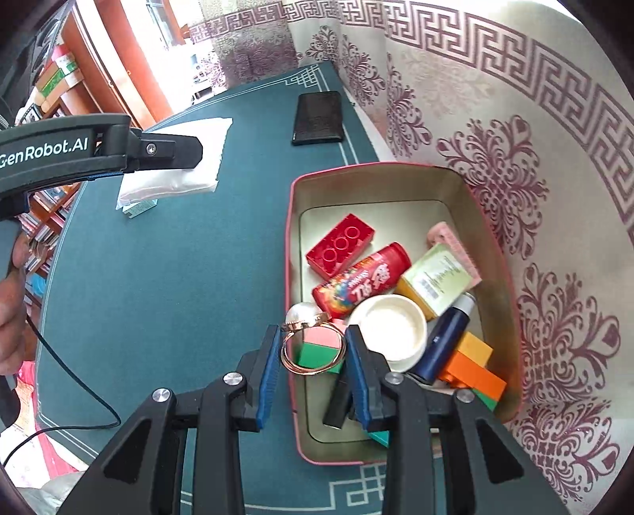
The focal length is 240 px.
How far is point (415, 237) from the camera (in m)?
0.238
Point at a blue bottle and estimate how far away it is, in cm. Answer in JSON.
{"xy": [444, 341], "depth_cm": 17.2}
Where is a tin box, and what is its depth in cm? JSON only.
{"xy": [291, 246], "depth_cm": 19.9}
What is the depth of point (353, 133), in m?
0.319
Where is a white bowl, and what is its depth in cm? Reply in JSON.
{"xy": [390, 329], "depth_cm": 16.5}
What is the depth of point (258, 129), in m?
0.358
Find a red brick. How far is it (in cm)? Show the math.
Location: (341, 246)
Opposite edges: (315, 272), (366, 223)
Apparent size = √((366 - 315)² + (272 - 223)²) = 71 px
Real size ≈ 6.8 cm
Depth = focal length × real size / apparent size = 240 × 6.8 / 71 = 23.0 cm
